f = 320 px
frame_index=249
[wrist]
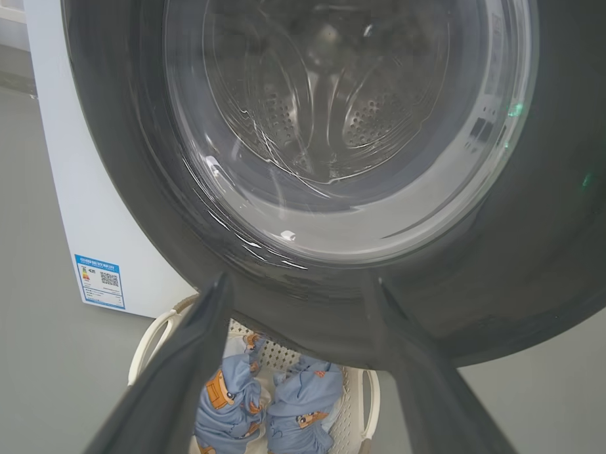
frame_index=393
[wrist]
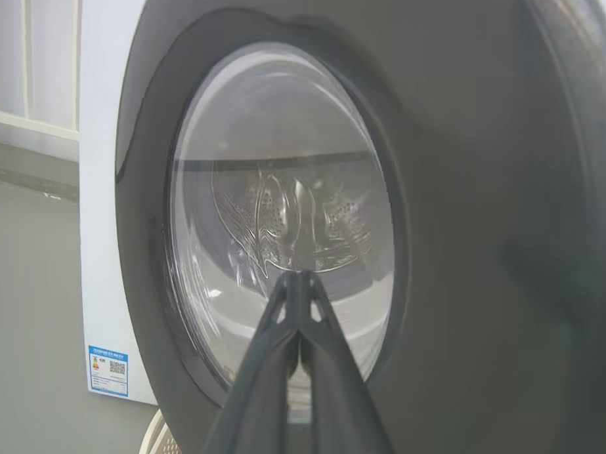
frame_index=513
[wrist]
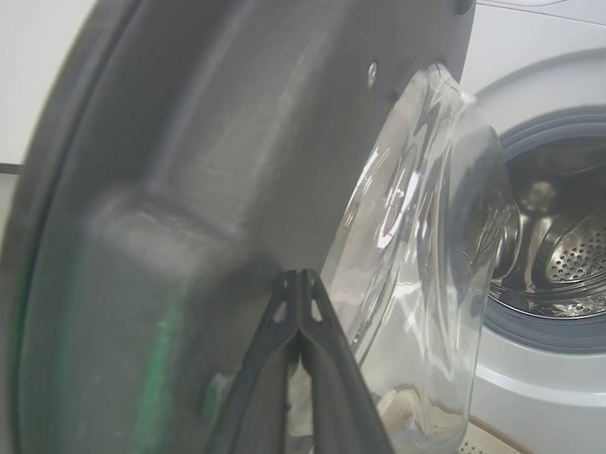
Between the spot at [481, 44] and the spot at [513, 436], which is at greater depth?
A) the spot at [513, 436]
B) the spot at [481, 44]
A) the spot at [513, 436]
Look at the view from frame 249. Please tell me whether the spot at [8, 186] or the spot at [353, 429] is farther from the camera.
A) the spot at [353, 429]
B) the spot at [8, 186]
B) the spot at [8, 186]
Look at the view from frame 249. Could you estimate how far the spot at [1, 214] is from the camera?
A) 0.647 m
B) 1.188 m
A) 0.647 m
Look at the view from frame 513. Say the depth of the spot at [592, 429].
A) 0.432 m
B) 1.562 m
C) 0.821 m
A) 0.432 m
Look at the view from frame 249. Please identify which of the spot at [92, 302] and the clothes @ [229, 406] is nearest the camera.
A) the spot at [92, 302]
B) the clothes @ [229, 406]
B) the clothes @ [229, 406]
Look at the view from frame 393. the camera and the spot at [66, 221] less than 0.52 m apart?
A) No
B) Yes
A) No
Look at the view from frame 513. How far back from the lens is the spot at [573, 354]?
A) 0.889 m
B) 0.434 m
B) 0.434 m
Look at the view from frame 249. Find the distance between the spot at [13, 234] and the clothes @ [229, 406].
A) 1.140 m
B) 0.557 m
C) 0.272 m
B) 0.557 m
